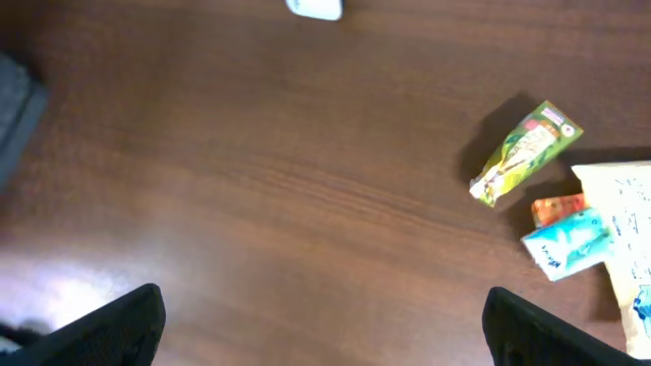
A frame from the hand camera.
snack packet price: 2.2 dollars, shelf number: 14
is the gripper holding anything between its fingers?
no, it's empty

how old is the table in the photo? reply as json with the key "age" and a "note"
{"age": null, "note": "can't tell the table's age from the photo"}

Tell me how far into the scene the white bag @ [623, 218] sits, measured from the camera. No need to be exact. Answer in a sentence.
Looking through the camera, the white bag @ [623, 218] is about 35 cm away.

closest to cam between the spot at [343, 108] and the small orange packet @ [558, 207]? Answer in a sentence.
Comparing the spot at [343, 108] and the small orange packet @ [558, 207], the smaller distance from the camera belongs to the small orange packet @ [558, 207].

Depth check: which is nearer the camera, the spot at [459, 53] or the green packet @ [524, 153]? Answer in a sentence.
Between the green packet @ [524, 153] and the spot at [459, 53], the nearer to the camera turns out to be the green packet @ [524, 153].

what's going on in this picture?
a gripper's two black fingers are over a brown wooden surface, with a few colourful packets lying on the right side.

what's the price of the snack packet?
2.2 dollars

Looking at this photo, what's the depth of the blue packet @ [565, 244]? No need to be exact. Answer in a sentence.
The depth of the blue packet @ [565, 244] is 35 cm.

